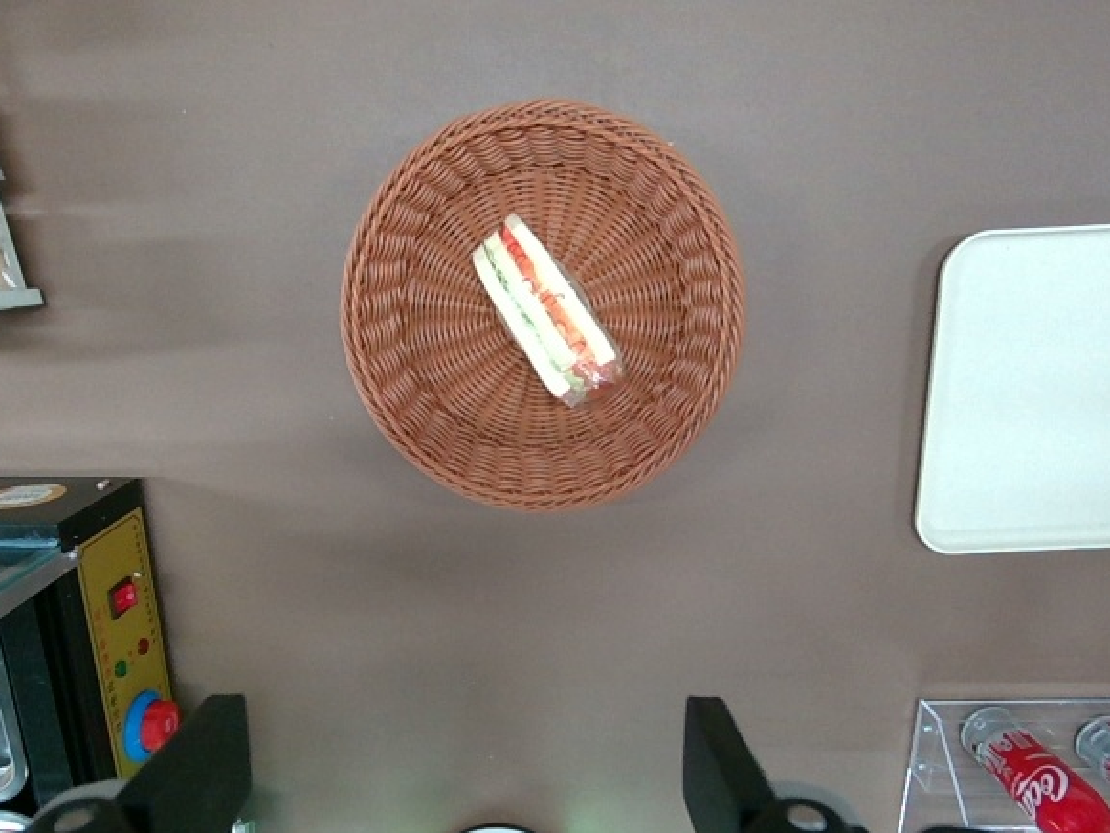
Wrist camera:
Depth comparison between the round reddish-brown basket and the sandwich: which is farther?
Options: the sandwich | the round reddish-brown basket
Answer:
the round reddish-brown basket
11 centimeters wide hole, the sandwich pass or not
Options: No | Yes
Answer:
Yes
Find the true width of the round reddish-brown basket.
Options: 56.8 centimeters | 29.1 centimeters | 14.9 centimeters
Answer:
29.1 centimeters
